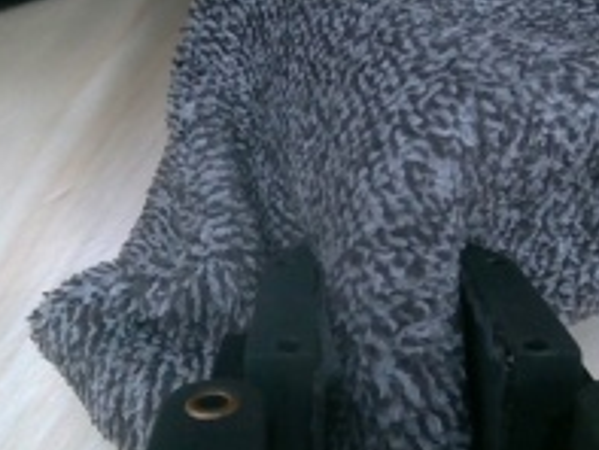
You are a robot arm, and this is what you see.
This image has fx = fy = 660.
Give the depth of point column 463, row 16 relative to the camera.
10.0 cm
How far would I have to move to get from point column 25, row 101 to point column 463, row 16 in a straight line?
9.2 cm
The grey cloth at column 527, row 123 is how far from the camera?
9.0 cm
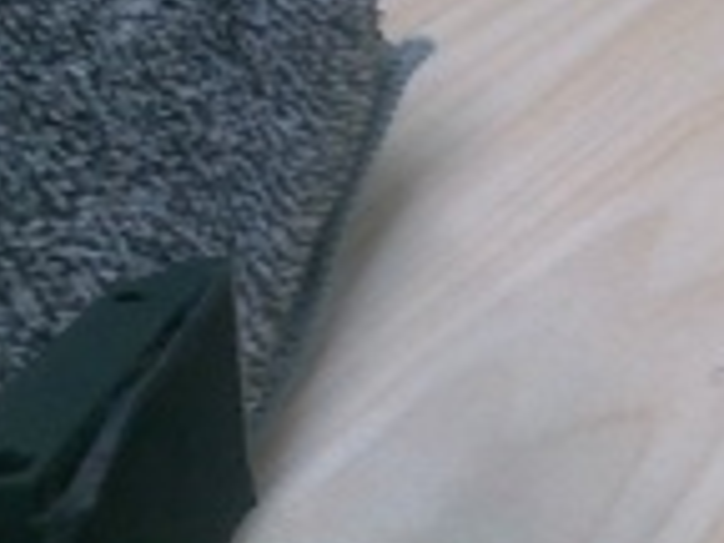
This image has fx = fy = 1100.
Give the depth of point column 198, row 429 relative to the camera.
8.9 cm
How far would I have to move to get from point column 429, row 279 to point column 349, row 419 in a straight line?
2.8 cm
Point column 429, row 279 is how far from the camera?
18.0 cm
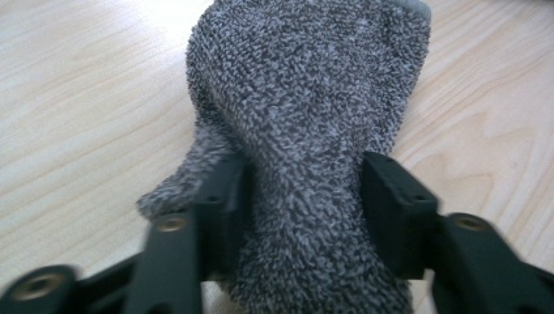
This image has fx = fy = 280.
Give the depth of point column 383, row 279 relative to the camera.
6.9 cm
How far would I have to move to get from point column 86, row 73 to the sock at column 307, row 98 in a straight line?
13.1 cm
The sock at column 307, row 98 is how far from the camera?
8.4 cm
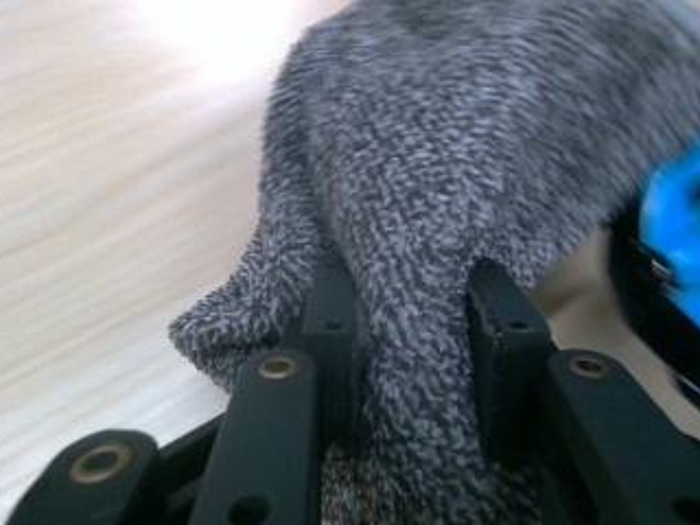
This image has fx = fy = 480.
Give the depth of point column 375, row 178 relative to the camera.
9.0 cm
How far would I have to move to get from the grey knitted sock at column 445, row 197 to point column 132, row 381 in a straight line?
10.5 cm
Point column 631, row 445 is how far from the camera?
5.2 cm
